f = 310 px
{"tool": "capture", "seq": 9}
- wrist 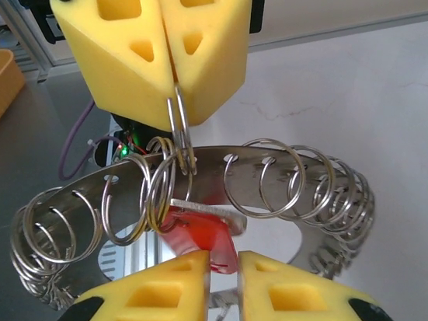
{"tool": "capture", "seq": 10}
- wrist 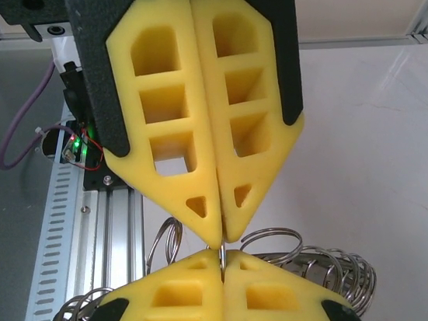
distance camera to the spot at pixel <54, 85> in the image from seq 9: 25.9 in.
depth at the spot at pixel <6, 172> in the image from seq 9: 20.5 in.
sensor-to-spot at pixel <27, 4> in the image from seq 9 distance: 4.6 in.
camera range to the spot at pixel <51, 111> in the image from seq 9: 23.8 in.
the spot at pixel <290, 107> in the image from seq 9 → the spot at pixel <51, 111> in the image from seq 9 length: 18.2 in.
